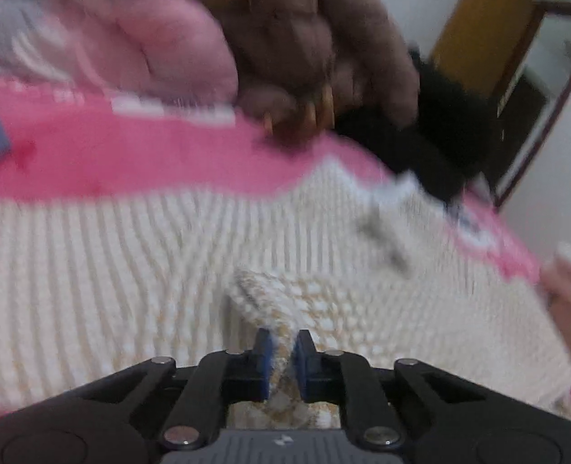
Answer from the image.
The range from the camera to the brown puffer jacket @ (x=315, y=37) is 21.9 inches.
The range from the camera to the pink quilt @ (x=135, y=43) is 17.3 inches.
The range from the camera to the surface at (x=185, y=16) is 16.8 inches.
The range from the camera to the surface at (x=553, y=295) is 16.9 inches.
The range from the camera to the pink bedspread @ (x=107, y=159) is 11.8 inches.
